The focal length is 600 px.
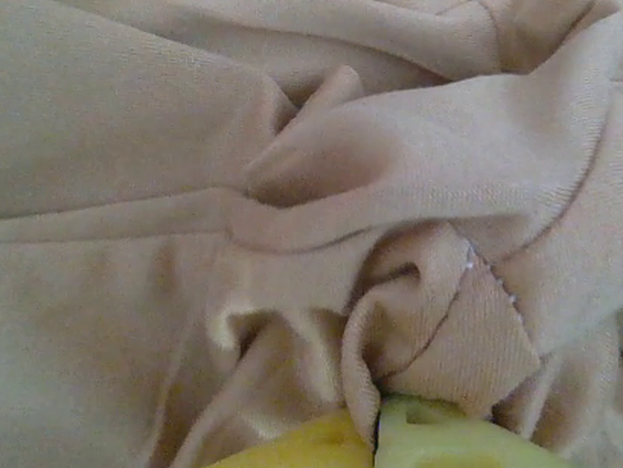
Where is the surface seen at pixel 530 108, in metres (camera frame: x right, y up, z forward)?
(0.034, 0.020, 0.090)

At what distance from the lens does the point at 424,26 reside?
109mm

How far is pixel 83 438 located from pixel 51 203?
41mm

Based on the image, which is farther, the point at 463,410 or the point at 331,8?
the point at 331,8

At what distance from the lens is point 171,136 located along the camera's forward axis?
10.2 cm

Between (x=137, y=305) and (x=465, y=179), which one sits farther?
(x=137, y=305)

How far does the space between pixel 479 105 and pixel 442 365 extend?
39 mm

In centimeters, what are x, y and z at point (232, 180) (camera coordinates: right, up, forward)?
(-1.4, 1.0, 10.7)

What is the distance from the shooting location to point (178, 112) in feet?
0.331

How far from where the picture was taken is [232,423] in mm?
103

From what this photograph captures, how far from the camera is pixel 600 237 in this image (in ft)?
0.284

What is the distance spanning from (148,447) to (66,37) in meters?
0.072

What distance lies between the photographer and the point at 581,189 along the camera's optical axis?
0.087m

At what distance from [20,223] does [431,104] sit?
6.6 cm

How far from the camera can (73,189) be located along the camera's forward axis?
3.92 inches

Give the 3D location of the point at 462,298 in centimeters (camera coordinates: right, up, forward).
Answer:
(2.1, -0.9, 8.1)

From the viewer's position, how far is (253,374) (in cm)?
10.2

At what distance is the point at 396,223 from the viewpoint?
0.267 ft

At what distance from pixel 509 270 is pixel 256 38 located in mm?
58

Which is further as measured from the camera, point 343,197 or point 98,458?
point 98,458

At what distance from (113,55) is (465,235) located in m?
0.059
